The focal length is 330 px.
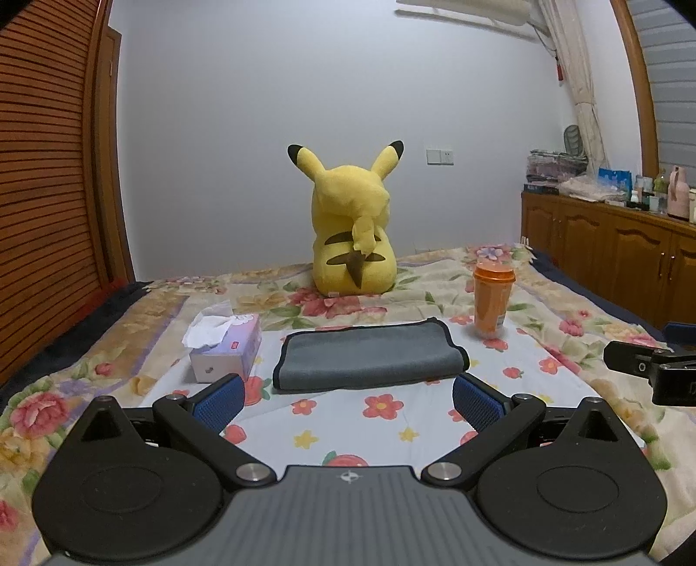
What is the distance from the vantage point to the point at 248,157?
1655 mm

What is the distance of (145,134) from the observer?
58.82 inches

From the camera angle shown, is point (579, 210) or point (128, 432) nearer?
point (128, 432)

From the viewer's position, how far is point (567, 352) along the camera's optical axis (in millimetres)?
536

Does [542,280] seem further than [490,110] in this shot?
No

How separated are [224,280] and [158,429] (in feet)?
3.503

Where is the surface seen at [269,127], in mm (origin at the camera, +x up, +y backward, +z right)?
(986, -1607, -473)

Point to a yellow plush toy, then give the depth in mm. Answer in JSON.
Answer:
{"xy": [353, 231], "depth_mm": 824}

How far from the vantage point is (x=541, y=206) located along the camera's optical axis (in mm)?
1687

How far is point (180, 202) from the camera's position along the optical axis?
5.533ft

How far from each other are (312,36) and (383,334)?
183.2 cm

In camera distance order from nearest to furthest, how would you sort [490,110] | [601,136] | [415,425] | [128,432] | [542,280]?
[128,432]
[415,425]
[542,280]
[601,136]
[490,110]

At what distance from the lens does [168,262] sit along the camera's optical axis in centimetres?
180.5

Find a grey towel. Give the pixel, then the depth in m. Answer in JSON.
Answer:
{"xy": [370, 355], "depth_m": 0.532}

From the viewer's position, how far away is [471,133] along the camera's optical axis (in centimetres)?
172.2

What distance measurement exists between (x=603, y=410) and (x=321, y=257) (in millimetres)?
848

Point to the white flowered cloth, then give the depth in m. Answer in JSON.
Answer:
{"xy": [383, 414], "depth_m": 0.414}

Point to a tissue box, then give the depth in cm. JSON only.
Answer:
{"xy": [226, 348], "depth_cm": 48.0}

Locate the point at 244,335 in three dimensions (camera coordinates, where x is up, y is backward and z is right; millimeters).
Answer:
(-56, -526, -183)

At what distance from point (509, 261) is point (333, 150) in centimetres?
115.6

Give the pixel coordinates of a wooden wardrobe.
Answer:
[44,196]

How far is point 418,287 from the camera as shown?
921 millimetres

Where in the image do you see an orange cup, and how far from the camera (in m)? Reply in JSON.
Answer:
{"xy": [492, 301], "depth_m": 0.562}
